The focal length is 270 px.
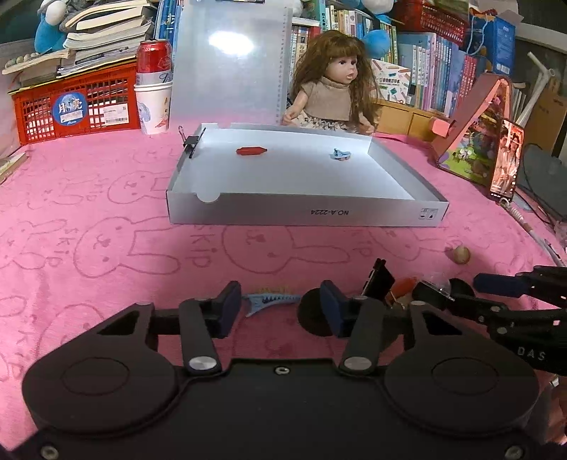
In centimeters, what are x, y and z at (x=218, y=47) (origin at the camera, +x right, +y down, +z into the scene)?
(-12.1, -33.6, 41.7)

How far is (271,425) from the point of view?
0.134 feet

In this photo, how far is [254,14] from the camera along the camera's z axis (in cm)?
40.2

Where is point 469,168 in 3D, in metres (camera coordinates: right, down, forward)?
(0.396, -0.116, 0.449)

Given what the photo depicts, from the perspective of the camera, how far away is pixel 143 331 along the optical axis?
2.73 inches

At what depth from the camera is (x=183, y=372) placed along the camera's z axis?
0.06 metres

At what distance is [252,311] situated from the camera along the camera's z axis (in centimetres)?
16.7

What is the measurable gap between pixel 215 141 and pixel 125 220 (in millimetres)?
224

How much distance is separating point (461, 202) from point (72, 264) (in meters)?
0.52

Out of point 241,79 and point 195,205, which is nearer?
point 195,205

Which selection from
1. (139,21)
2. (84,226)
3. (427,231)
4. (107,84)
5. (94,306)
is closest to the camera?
(94,306)

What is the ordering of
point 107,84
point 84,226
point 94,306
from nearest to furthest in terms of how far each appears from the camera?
point 94,306
point 84,226
point 107,84

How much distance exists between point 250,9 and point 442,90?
55.4 cm

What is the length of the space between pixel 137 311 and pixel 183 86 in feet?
1.54

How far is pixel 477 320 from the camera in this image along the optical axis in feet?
0.47

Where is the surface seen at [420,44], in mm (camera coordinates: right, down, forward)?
(367, -471, 508)

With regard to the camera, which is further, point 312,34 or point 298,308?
point 312,34

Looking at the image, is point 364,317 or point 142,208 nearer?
point 364,317

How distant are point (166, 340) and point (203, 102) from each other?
0.43 metres

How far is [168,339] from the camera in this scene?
0.14 meters

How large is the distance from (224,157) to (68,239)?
0.23 m

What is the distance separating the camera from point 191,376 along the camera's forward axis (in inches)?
2.14

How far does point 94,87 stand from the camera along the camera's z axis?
39.7 centimetres
